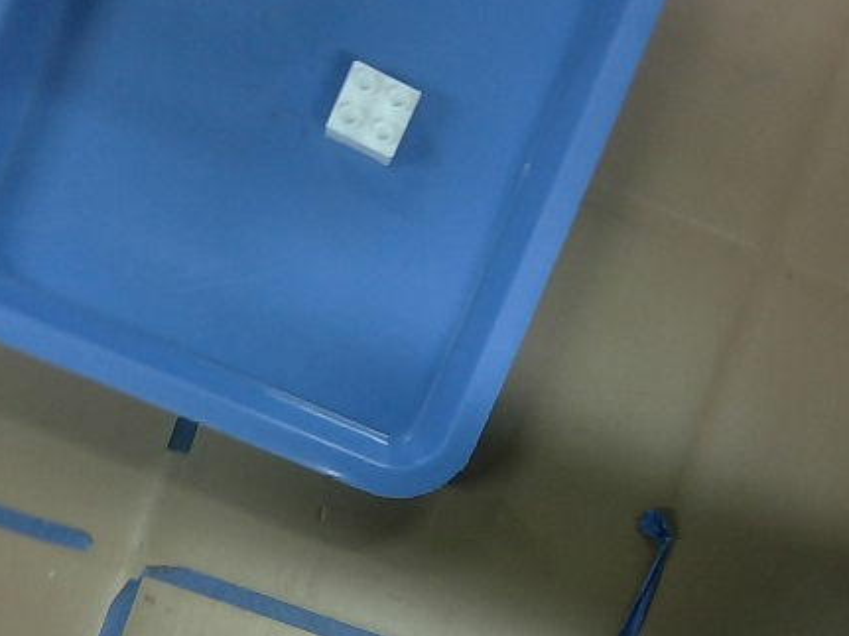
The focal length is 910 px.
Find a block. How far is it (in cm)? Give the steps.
Position in the image: (373, 109)
Edge pixels: (355, 147), (390, 75)
Apparent size = √((390 - 355)² + (147 - 75)²) = 80 px
True size ≈ 3.5 cm
Depth = focal length · true size / apparent size = 910 · 3.5 / 80 = 39.8 cm
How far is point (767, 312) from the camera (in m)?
0.45
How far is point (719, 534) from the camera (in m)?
0.46
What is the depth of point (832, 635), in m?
0.47
